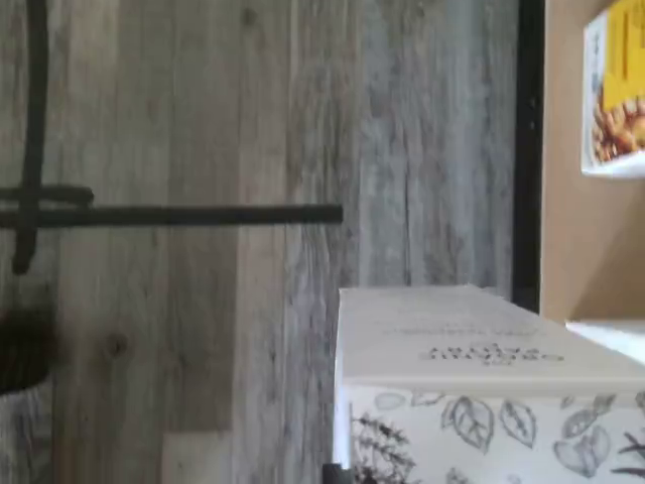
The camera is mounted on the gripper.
please estimate depth for the point at (295,66)
Use cm. Number only.
Answer:
60.1
Distance from the point at (295,66) to the point at (579,210) (cm)? Number only.
Answer:
30.0
what is distance of the point at (69,469) to the camera
Use cm. Number only.
Answer:
57.1
What's the depth to the point at (499,200) (cm)? Number only.
Answer:
60.5
Q: distance between the point at (142,307) and the point at (499,200) (cm)? Number only.
Answer:
36.3
What's the range from the camera to the point at (111,153) (cm)? Number only.
Answer:
58.9
What's the depth to the point at (142,307) (cm)? Number only.
Answer:
58.2
